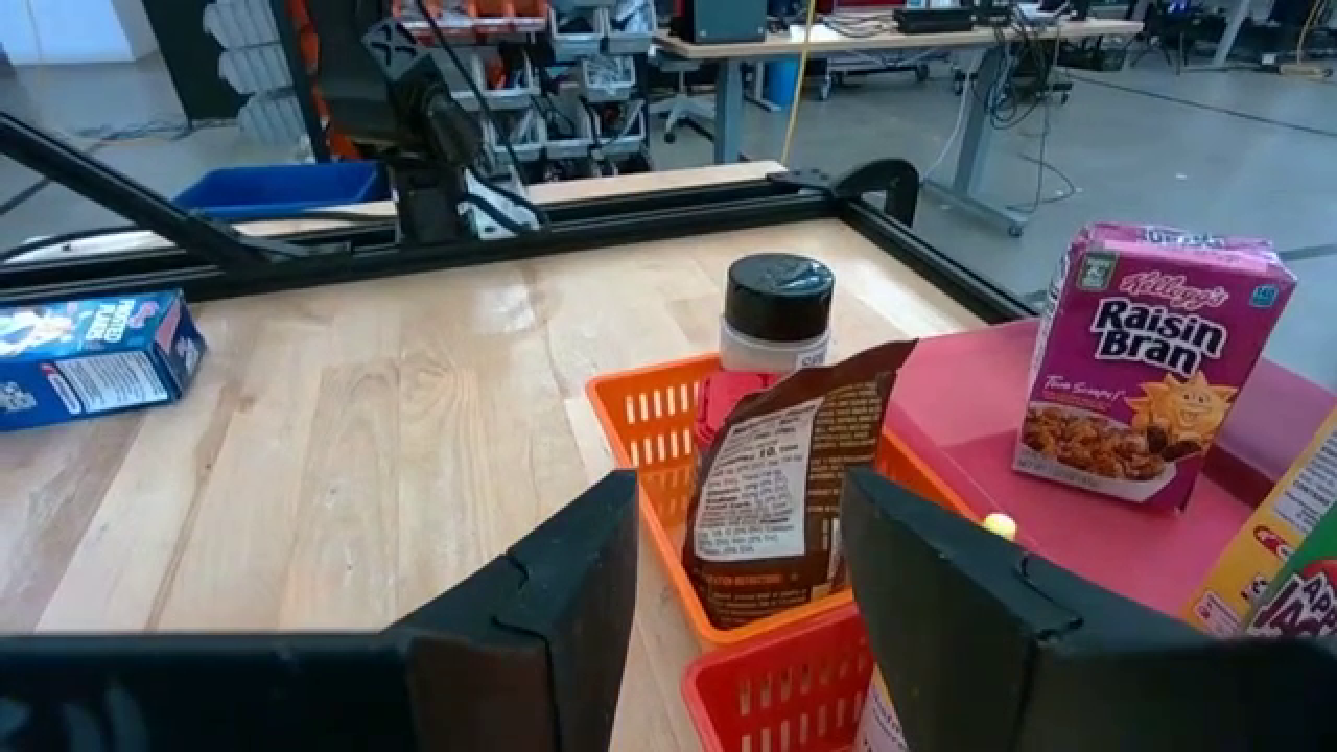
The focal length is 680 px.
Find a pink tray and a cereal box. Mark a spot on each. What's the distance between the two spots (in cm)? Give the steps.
Pink tray: at (982, 429), depth ~ 36.5 cm
Cereal box: at (1147, 364), depth ~ 28.6 cm
Gap across the image ~ 4.8 cm
Depth gap = 36.5 - 28.6 = 7.9 cm
Straight-line distance = sqrt(gap across the image**2 + depth gap**2) = sqrt(4.8**2 + 7.9**2) = 9.2 cm
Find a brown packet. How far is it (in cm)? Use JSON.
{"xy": [767, 491], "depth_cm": 22.8}
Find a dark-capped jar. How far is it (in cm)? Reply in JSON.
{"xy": [776, 314], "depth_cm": 26.7}
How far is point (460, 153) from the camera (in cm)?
52.3
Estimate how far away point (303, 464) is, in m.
0.354
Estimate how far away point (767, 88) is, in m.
3.779
